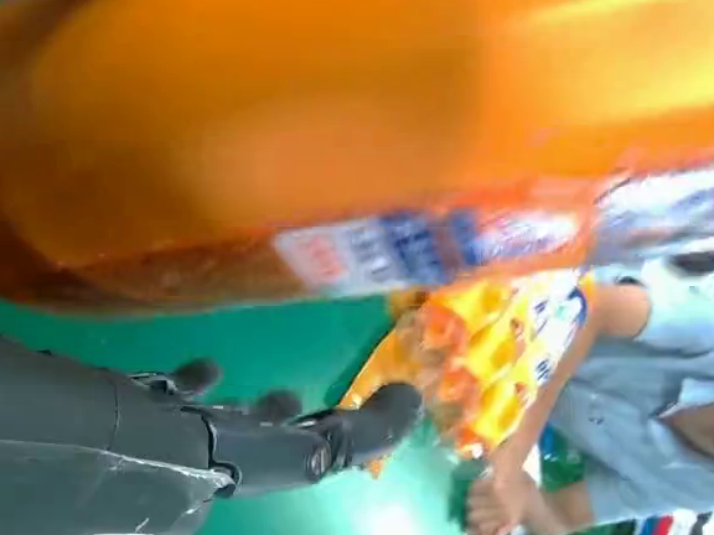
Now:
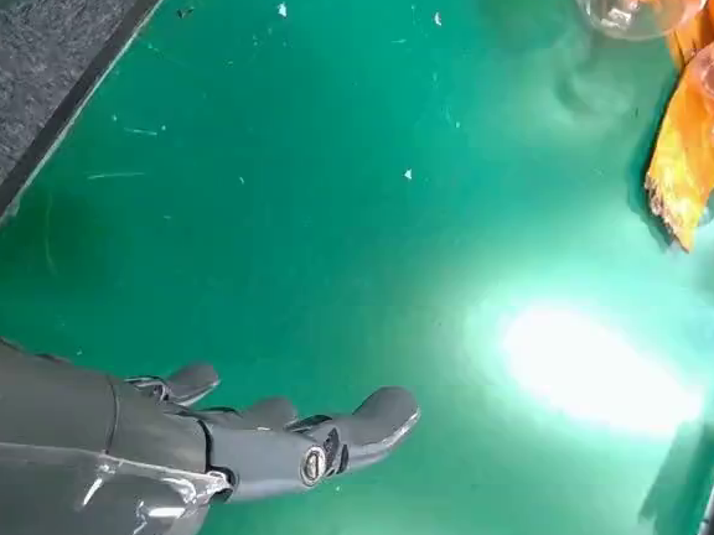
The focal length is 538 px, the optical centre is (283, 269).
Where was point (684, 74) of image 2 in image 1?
[395, 326]
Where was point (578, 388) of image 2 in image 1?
out of view
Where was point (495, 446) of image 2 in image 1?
out of view
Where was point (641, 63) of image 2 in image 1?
[353, 310]
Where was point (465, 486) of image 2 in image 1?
out of view
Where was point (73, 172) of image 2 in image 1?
out of view
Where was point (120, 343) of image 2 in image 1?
out of view
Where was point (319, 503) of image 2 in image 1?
out of view
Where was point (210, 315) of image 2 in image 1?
out of view
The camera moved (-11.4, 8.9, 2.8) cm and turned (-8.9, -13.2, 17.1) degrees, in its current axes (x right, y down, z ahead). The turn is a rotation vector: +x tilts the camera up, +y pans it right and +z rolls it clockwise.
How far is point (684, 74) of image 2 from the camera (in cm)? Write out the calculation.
Same point in image 1: (395, 326)
Lens distortion: small
Corrected for the turn = (395, 326) rotated by (8.9, 13.2, -17.1) degrees = (532, 186)
Shift in x = 532 - 684 = -152 px
Pixels from centre = 532 - 283 = 249 px
Depth = (focal length * move right - pixels from centre * move ahead) / shift = (538 * (-11.4) - 249 * 2.8) / (-152) = (-6133.2 - 697.2) / (-152) = -6830.4 / (-152) = 44.9 cm
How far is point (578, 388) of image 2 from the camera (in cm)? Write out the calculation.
Same point in image 1: out of view, so can't triangulate
Estimated depth ~ 41.5 cm
